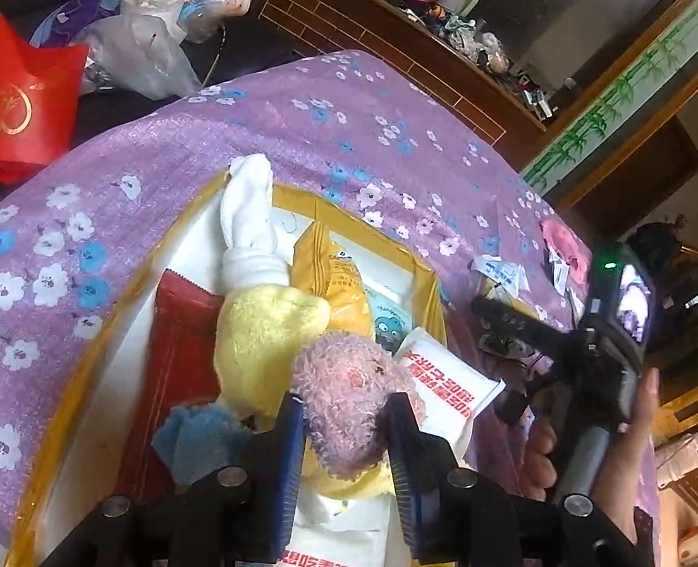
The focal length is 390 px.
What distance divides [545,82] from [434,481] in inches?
60.48

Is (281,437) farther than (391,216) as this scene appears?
No

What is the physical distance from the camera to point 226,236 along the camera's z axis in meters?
0.224

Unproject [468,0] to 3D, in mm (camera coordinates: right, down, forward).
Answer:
(434, -1030, 1083)

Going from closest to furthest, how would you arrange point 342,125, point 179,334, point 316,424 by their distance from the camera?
point 316,424
point 179,334
point 342,125

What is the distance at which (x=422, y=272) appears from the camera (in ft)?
1.024

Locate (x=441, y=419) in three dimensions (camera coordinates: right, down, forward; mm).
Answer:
(52, 75, 202)

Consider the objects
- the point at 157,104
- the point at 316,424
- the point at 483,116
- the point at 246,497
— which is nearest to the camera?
the point at 246,497

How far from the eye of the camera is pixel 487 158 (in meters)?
0.715

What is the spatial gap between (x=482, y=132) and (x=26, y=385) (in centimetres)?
140.0

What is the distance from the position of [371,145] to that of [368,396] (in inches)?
16.42

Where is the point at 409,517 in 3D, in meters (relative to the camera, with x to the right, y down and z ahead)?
(0.013, 0.050, 0.072)

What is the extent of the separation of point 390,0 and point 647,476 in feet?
4.796

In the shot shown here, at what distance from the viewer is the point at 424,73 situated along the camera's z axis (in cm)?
114.7

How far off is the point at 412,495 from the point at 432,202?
1.450ft

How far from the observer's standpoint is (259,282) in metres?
0.191

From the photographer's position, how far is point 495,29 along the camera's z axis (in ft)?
3.658

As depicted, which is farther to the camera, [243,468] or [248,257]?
[248,257]

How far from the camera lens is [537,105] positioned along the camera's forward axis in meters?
1.143

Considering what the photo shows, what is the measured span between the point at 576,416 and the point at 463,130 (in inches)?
26.19

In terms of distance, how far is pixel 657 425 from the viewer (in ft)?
5.662

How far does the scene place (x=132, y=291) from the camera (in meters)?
0.167
